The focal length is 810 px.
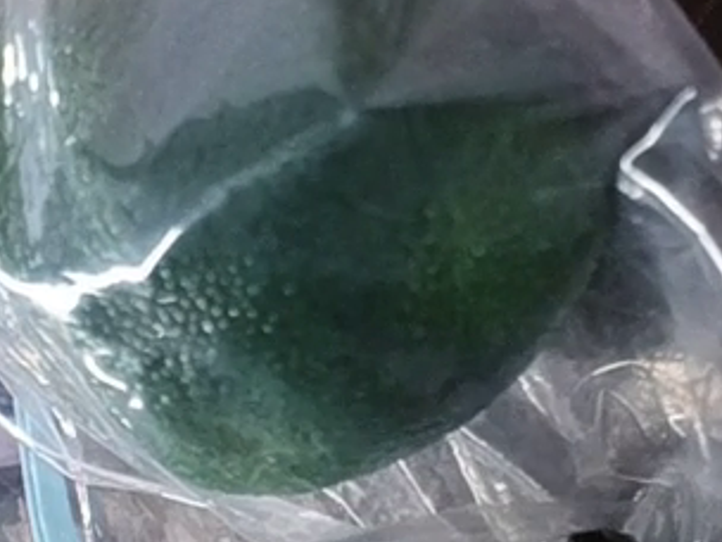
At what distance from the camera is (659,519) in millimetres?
84

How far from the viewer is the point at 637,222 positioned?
0.072 meters

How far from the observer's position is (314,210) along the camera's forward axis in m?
0.062

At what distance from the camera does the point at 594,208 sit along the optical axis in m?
0.070

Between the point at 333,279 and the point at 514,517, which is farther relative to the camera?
the point at 514,517

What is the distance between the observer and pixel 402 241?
64 mm

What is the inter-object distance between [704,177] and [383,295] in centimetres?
3.1

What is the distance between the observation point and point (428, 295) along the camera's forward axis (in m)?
0.066

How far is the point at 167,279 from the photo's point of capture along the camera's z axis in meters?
0.064

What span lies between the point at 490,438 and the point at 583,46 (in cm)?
5.0

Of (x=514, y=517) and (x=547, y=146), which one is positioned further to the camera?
(x=514, y=517)

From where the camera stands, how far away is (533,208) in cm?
6.7

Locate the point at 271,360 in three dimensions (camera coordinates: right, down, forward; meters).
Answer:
(-0.007, 0.007, 0.067)

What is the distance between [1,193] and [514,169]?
45 millimetres

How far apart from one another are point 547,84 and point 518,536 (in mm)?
61

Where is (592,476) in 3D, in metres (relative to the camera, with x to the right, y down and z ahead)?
(0.026, 0.025, 0.091)

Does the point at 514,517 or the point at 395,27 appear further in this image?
the point at 514,517

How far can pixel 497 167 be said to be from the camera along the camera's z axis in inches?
2.61

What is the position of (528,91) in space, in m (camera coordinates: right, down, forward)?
(0.014, -0.016, 0.068)
